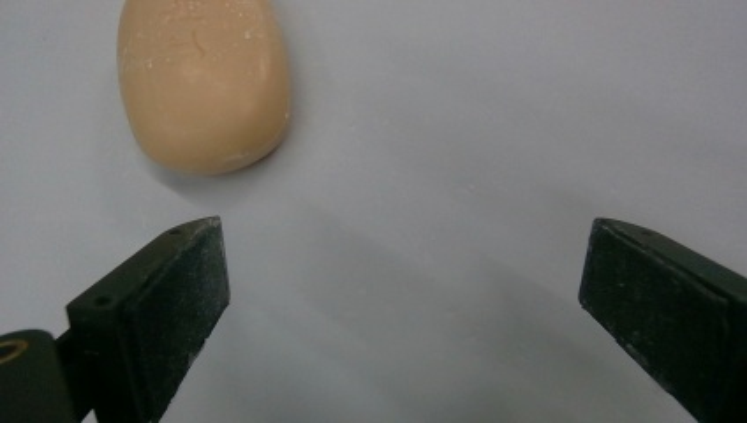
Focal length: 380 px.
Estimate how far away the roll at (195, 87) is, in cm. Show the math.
True span ≈ 5.4 cm
Edge pixels: (120, 87), (289, 87)
Span in pixels = 289 - 120 = 169 px
Distance = focal length × true span / span in pixels = 380 × 5.4 / 169 = 12.1 cm
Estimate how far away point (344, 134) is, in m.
0.140
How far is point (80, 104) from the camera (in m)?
0.151
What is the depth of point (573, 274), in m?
0.120
